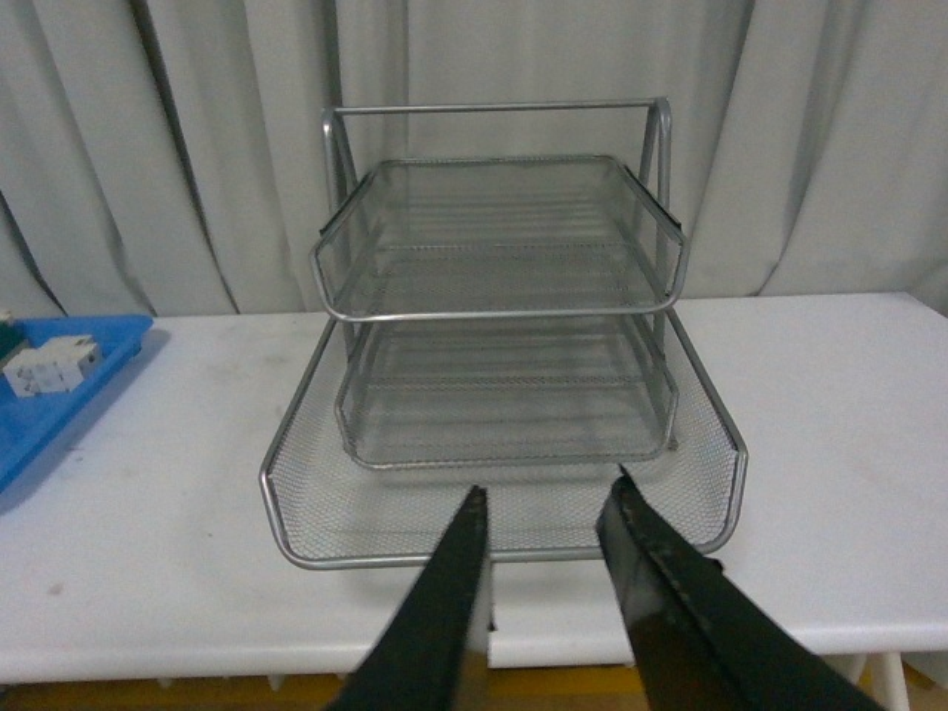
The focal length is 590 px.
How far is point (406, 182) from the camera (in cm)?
63.4
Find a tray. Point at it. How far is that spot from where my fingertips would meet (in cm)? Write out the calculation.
Where the fingertips would meet: at (520, 495), depth ~ 10.0 cm
Tray: at (492, 237), depth ~ 67.2 cm
Forward = object depth - fingertip depth = 67.2 - 10.0 = 57.2 cm
Right of the fingertips ~ 1.2 cm
Down from the fingertips ~ -16.5 cm
Distance = sqrt(forward**2 + right**2 + down**2) = sqrt(57.2**2 + 1.2**2 + (-16.5)**2) = 59.5 cm
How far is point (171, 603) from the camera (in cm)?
39.6
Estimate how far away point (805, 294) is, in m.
0.752
